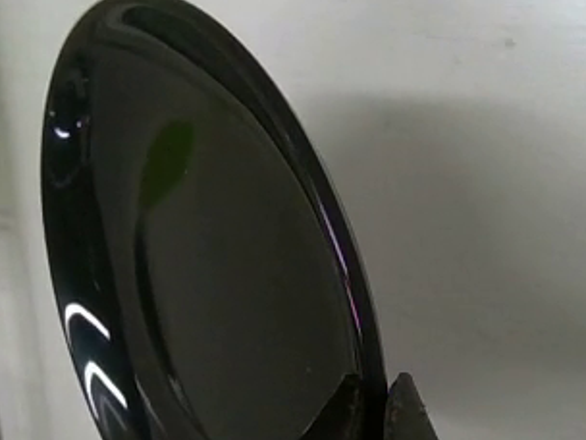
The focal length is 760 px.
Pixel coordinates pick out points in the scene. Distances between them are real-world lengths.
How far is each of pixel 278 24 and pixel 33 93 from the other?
0.474 ft

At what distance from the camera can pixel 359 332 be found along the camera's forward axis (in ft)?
0.486

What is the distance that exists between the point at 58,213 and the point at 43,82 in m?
0.166

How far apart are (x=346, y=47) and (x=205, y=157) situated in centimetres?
11.4

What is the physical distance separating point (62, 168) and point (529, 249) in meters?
0.148

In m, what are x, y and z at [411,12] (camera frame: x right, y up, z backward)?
(0.041, 0.071, -0.265)

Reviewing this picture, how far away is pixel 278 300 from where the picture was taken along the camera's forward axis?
0.181 m

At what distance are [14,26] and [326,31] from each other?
17.1 cm

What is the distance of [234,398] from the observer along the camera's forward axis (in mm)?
203

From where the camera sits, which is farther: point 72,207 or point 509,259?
point 509,259

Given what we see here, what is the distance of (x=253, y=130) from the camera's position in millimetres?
169

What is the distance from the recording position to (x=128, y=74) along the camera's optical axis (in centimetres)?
19.5

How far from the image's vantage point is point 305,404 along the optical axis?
0.594ft

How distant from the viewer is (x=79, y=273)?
0.233 m

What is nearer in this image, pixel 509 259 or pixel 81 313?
pixel 81 313

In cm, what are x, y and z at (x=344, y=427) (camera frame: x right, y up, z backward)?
(0.7, -3.1, -11.0)

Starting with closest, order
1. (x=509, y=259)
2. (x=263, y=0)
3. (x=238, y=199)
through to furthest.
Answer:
1. (x=238, y=199)
2. (x=509, y=259)
3. (x=263, y=0)

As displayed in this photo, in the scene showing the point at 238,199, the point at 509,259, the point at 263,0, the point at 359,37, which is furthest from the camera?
the point at 263,0

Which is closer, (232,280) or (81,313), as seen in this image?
(232,280)

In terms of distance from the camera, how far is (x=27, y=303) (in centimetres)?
41.7

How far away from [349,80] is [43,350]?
0.235 metres

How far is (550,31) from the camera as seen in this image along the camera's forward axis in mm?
238

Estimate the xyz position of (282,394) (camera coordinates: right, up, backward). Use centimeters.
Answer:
(-0.3, -4.3, -18.7)
